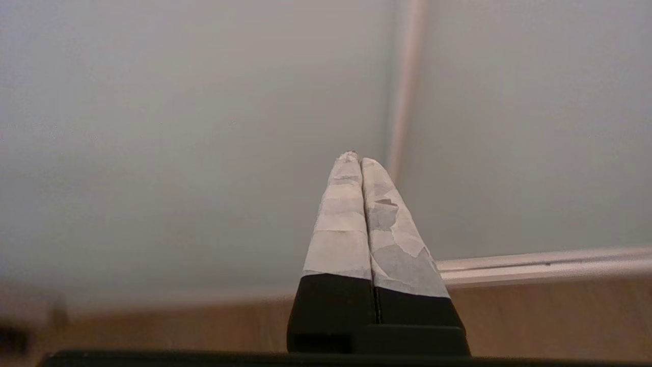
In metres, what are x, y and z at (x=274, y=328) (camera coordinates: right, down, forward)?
(-0.148, 0.401, 0.909)

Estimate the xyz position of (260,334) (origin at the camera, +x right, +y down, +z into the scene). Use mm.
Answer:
(-186, 415, 904)

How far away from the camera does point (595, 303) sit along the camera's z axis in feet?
3.056

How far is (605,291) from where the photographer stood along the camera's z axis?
37.39 inches

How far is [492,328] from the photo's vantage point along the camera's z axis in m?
0.906

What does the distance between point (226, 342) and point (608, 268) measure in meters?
1.038

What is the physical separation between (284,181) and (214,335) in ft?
2.180

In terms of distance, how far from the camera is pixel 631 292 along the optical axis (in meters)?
0.945

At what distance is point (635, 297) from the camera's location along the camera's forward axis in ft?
3.073

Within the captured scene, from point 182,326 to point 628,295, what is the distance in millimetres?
1289

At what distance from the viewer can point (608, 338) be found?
2.892 feet

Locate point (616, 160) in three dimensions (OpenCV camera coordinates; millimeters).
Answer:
(443, -36, 496)

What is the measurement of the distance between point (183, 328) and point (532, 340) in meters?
0.972

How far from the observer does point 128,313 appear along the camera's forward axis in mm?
892

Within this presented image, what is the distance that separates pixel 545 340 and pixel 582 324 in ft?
0.399

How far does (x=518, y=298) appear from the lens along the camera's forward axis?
0.945 meters

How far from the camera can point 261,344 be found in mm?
883
